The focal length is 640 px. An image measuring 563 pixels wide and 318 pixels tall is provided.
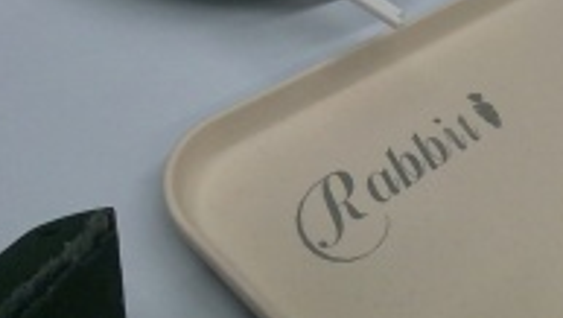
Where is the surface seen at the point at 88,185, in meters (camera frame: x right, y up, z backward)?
(-0.063, -0.009, -0.217)

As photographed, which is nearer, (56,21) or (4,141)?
(4,141)

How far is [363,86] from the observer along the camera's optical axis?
256 millimetres

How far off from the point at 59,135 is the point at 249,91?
72 mm

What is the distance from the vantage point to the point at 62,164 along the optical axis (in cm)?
22.4

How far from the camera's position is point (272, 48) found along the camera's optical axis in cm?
27.6

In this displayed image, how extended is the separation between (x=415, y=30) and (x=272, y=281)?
139mm

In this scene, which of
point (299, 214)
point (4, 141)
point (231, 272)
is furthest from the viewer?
point (4, 141)

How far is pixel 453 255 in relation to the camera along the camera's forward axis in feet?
0.645

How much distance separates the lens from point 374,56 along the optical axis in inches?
10.30

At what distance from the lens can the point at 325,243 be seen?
199mm

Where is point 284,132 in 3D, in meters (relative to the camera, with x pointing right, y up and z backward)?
(0.002, 0.009, -0.235)

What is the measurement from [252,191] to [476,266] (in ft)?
0.255

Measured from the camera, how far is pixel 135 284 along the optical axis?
7.39 inches

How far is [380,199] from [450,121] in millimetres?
53

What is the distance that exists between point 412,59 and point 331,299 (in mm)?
126

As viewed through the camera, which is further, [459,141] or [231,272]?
[459,141]

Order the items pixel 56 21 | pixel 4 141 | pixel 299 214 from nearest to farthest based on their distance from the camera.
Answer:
pixel 299 214 → pixel 4 141 → pixel 56 21

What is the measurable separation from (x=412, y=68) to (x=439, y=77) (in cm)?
1.2

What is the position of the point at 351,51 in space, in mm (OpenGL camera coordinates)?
(29, 43, -255)

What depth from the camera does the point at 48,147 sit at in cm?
23.0

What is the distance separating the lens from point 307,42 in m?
0.281

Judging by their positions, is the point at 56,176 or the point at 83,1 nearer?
the point at 56,176
